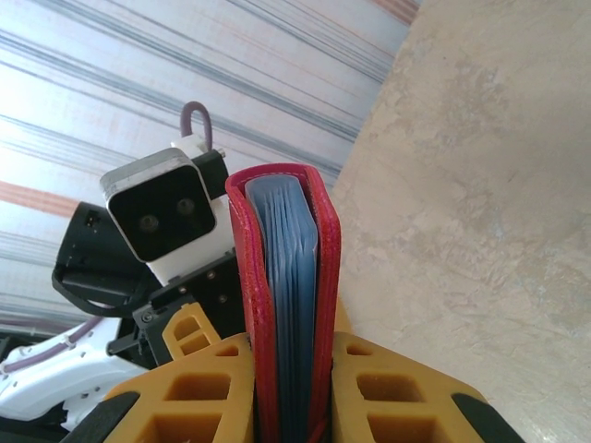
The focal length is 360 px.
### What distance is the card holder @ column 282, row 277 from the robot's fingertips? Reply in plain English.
Right now, the card holder @ column 282, row 277 is 1.5 in from the gripper tips.

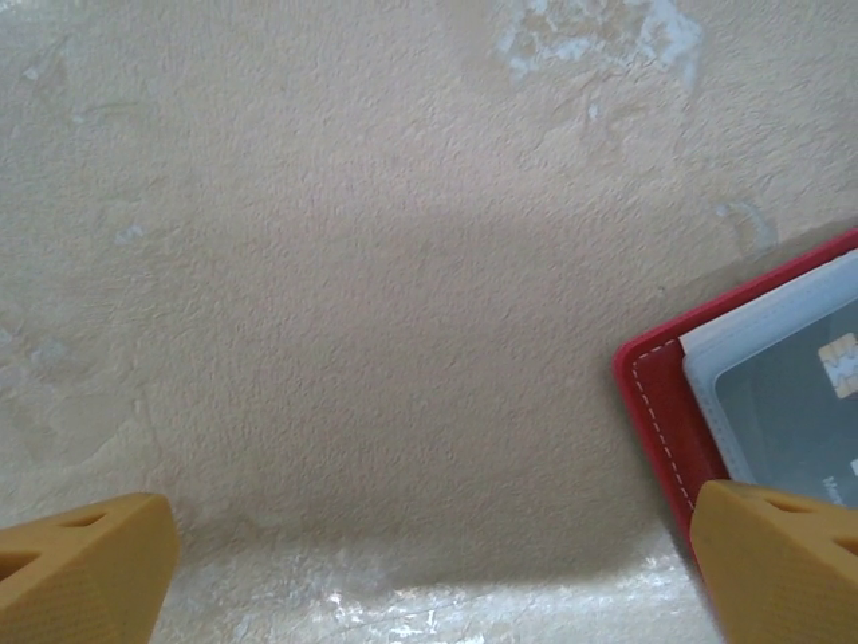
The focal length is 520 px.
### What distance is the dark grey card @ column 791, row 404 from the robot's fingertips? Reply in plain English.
Right now, the dark grey card @ column 791, row 404 is 2.9 in from the gripper tips.

